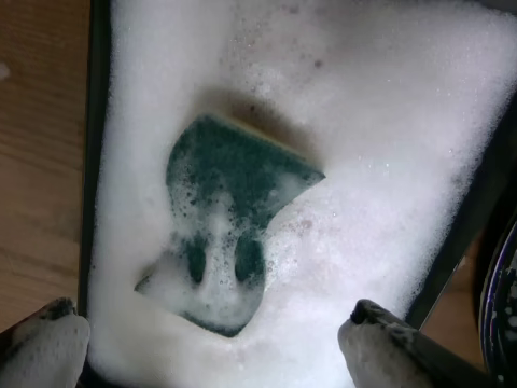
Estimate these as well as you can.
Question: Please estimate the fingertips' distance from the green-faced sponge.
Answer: Around 9.5 cm, I'd say.

